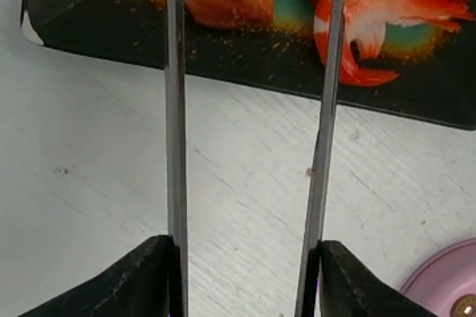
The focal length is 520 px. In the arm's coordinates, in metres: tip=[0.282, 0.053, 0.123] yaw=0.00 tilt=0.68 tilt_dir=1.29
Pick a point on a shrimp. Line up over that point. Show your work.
Shrimp: at (377, 0)
Where the gripper would land: (202, 174)
Offset right in the picture ≈ 0.068 m
Offset up in the picture ≈ 0.078 m
Picture right, in the arm's axes = (cos(yaw), sin(yaw)) = (cos(0.00), sin(0.00)) = (1.000, 0.000)
Picture up, in the arm's axes = (-sin(yaw), cos(yaw)) = (0.000, 1.000)
Move = offset right * picture right + offset up * picture up = 0.068 * (1.000, 0.000) + 0.078 * (0.000, 1.000) = (0.068, 0.078) m
Target = tip + move = (0.282, 0.053) + (0.068, 0.078) = (0.350, 0.131) m
Distance to move = sqrt(0.068^2 + 0.078^2) = 0.103 m
Lined up to begin with (within 0.02 m)? 0.103 >= 0.02, so no
